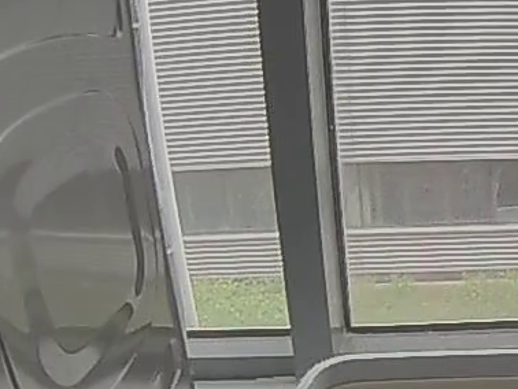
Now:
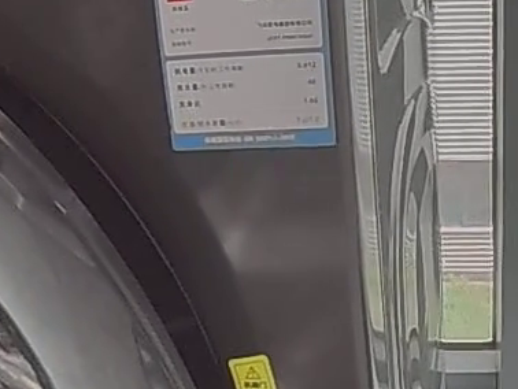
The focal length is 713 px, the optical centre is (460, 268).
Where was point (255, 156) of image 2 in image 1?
out of view
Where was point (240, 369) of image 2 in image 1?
out of view
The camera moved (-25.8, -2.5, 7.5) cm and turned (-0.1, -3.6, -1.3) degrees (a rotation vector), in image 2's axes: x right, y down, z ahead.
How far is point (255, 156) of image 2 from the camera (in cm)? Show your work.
Match in image 1: out of view, so can't triangulate
Depth by eye ≈ 27.1 cm
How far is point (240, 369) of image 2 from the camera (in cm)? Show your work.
Match in image 1: out of view, so can't triangulate
Depth by eye ≈ 31.1 cm
